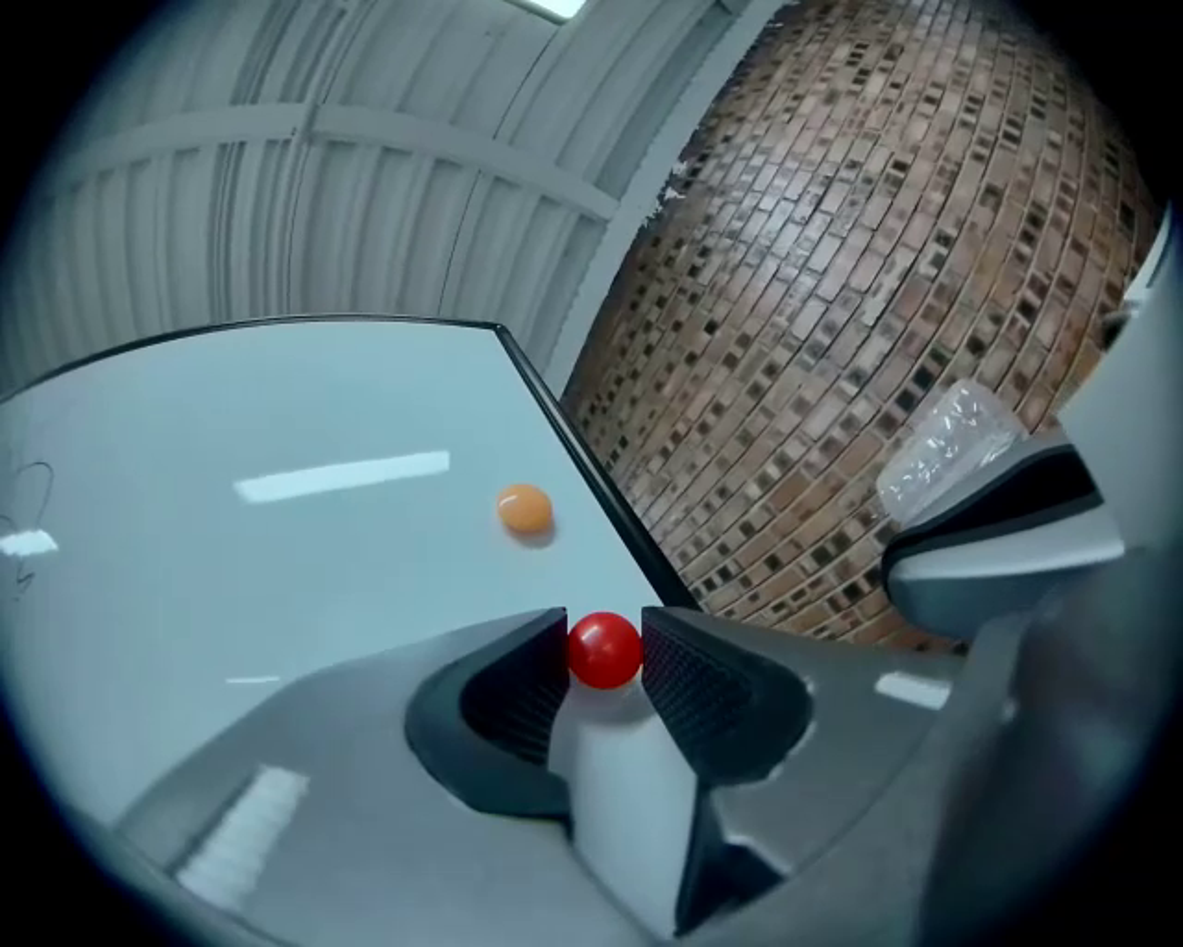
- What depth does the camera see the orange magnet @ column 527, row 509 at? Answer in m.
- 0.142 metres
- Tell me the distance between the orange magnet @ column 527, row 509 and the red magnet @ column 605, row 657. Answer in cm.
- 8.0 centimetres
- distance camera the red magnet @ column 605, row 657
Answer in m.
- 0.096 metres
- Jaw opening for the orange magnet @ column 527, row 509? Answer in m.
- 0.028 metres
